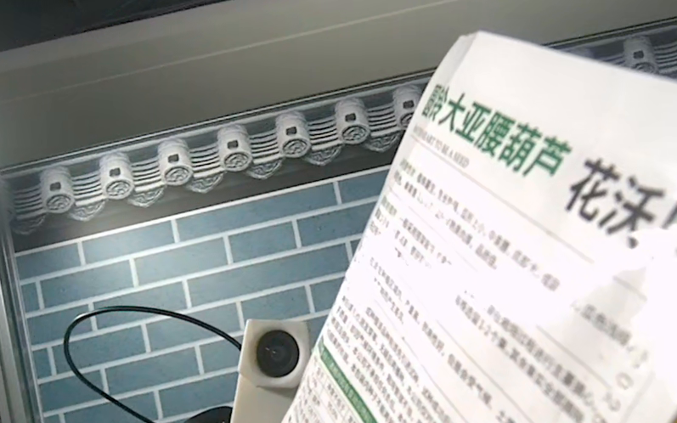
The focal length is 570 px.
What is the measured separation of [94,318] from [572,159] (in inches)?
29.30

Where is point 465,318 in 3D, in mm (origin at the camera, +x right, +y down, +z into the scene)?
(26, 20, 110)

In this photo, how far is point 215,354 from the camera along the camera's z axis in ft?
2.37

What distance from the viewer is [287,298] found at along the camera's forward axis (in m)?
0.72

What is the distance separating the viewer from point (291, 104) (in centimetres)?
78.0

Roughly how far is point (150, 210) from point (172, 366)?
186 mm

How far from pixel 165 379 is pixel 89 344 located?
10.3cm

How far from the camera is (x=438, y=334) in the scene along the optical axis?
118 mm

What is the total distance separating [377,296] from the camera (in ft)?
0.50

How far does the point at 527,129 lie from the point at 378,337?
0.06 metres

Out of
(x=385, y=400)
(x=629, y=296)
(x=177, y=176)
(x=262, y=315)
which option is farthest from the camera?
(x=177, y=176)

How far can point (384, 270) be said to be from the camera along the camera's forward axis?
0.15 m

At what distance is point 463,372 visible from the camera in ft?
0.35

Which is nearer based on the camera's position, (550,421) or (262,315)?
(550,421)

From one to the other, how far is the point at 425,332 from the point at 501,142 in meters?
0.04

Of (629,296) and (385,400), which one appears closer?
(629,296)

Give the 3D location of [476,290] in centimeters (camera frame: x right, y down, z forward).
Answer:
(2.8, 1.5, 11.0)

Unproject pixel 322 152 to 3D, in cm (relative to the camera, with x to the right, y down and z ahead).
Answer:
(-1.5, -6.4, 76.3)

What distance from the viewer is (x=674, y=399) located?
6.3 centimetres

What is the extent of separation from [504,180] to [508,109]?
0.01 m

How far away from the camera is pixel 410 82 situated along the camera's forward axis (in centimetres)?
77.4

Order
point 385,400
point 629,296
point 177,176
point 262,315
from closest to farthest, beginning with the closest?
point 629,296 → point 385,400 → point 262,315 → point 177,176
